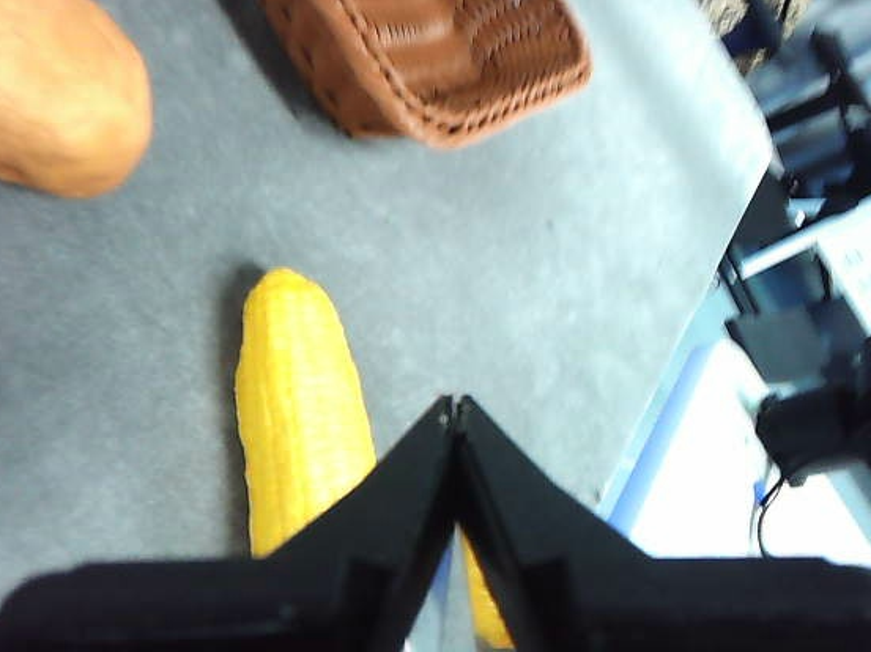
[request] Which way does the corn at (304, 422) travel if it's shoved outward, away from the photo's middle, right or left?
[reply] left
[request] If you slide a card upward over the picture from the bottom, which of the potato or the corn disappears sooner?
[reply] the corn
[request] If the picture were gradually cropped from its left side, which of the potato or the corn would survive longer?
[reply] the corn
[request] Taking the gripper as zero, is the potato's sideways error toward the camera's right or left?
[reply] left
